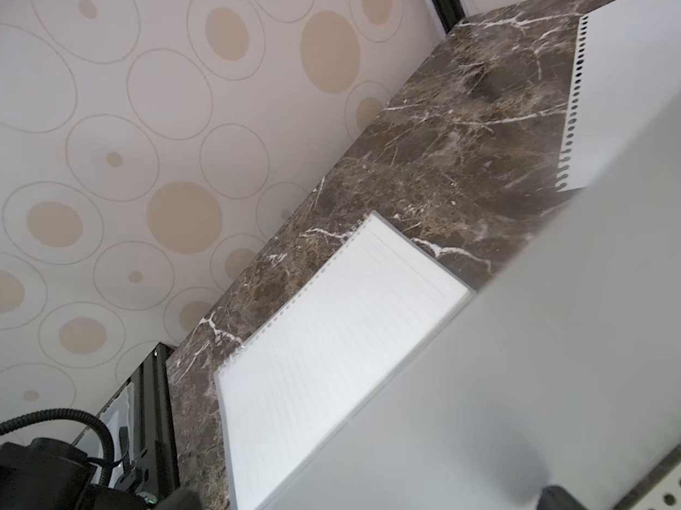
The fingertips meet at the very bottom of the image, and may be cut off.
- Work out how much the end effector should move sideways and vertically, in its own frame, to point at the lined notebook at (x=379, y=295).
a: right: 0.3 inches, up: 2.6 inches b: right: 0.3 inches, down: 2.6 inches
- b
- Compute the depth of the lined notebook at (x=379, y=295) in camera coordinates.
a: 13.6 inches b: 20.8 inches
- a
